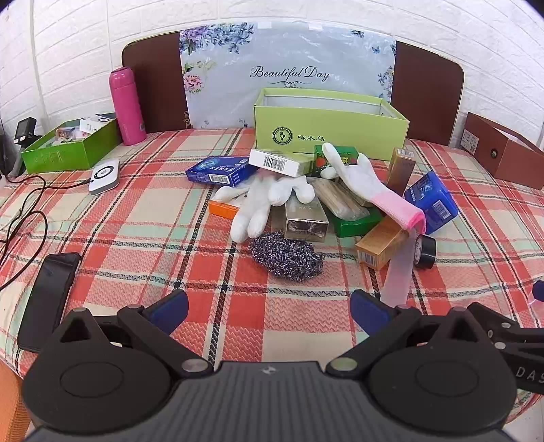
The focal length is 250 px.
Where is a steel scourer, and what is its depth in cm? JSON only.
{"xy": [287, 256], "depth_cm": 23.1}
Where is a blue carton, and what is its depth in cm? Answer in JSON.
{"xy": [217, 171], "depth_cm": 33.2}
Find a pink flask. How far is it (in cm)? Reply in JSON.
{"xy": [126, 105], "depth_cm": 46.4}
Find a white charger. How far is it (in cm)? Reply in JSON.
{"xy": [104, 176], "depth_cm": 37.4}
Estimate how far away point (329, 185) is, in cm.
30.6
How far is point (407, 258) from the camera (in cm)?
25.6
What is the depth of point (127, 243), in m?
0.28
